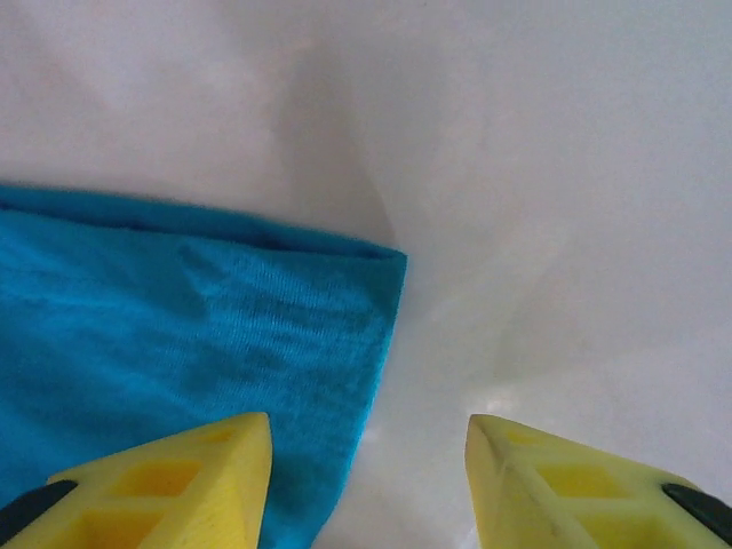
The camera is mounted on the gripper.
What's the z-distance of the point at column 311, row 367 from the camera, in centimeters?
From where the picture was taken, the point at column 311, row 367 is about 10 centimeters away.
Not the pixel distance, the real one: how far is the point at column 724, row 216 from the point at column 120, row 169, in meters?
Measured in 3D, the distance from the point at column 724, row 216 to the point at column 120, row 169 is 0.12 meters.
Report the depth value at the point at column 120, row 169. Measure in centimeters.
Looking through the camera, the point at column 120, row 169 is about 9 centimeters away.
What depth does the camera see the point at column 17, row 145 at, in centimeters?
Along the camera's viewing axis, the point at column 17, row 145 is 9 centimeters out.
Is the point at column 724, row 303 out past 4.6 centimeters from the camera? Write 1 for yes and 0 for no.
1
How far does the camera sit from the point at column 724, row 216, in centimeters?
The camera is separated from the point at column 724, row 216 by 9 centimeters.
